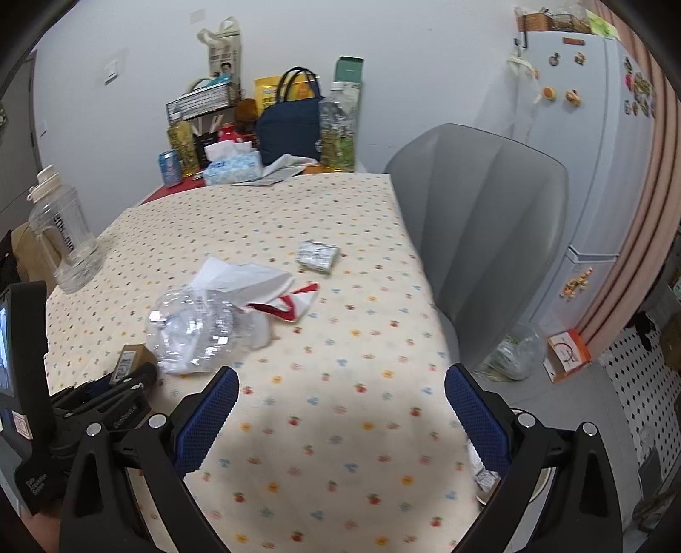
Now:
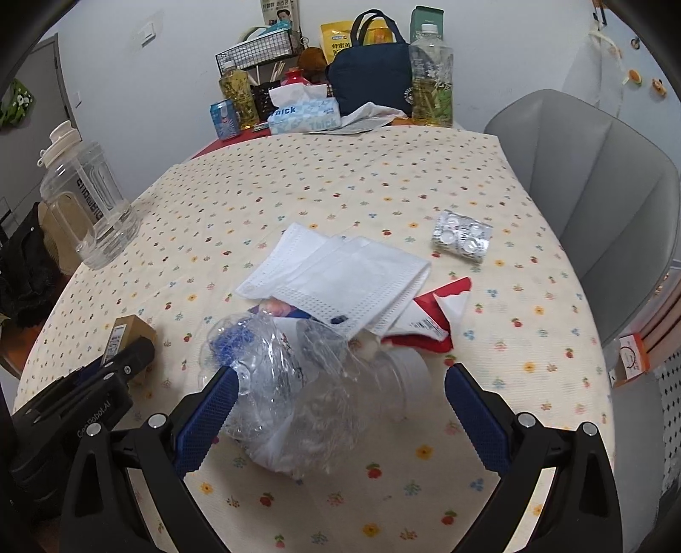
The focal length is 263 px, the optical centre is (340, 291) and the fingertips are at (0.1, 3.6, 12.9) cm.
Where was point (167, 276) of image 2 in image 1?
[130, 295]
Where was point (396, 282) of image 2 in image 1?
[267, 285]
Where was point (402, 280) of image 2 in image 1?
[271, 285]
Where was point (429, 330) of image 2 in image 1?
[276, 304]
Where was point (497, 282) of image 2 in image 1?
[341, 284]
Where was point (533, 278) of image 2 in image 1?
[373, 279]
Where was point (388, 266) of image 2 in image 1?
[262, 275]
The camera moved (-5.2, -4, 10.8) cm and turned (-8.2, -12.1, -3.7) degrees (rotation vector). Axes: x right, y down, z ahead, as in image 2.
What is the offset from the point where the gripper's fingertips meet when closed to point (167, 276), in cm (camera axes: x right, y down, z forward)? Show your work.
In image 1: (130, 295)
Lens distortion: too large to triangulate
Depth ≈ 21.9 cm
Right of the camera ≈ -17.2 cm
Down from the camera ≈ -1.5 cm
From the fingertips = (right, down, depth) - fingertips = (-17.2, -1.5, 21.9) - (0.1, 3.6, 12.9) = (-17.3, -5.1, 9.0) cm
Is that point where the fingertips would close? no
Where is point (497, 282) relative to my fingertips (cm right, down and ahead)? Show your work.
In image 1: (341, 284)
Lens distortion: too large to triangulate
Depth ≈ 16.7 cm
Right of the camera ≈ 11.5 cm
Down from the camera ≈ -0.7 cm
From the fingertips = (right, down, depth) - fingertips = (11.5, -0.7, 16.7) - (0.1, 3.6, 12.9) = (11.4, -4.3, 3.8) cm
Is that point where the fingertips would close? no
